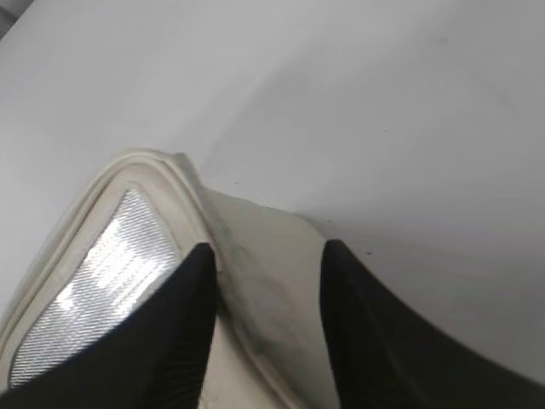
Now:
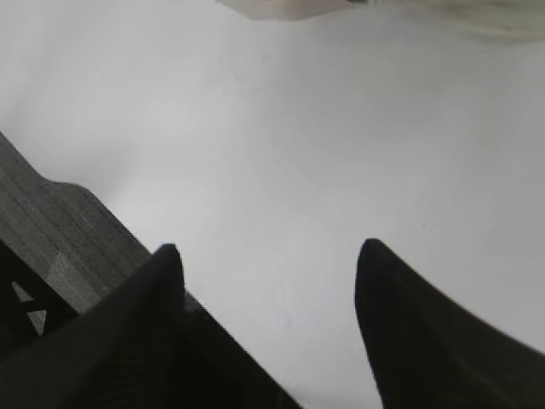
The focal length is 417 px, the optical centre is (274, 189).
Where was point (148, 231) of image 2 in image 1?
out of view
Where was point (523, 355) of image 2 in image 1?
on the gripper
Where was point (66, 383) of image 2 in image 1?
on the gripper
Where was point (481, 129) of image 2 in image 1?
out of view
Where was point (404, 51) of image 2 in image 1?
out of view
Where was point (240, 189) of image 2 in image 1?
out of view
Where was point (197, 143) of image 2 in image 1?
out of view
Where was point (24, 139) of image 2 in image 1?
out of view
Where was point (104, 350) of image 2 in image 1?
on the gripper
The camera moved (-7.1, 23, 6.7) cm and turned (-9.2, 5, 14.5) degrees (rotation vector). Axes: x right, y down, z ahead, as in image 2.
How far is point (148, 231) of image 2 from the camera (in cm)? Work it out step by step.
In image 1: out of view, so can't triangulate
Depth by eye ~ 29.9 cm
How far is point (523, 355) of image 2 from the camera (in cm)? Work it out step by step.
In image 1: it moves with the camera, so can't triangulate
Depth by eye ~ 6.7 cm
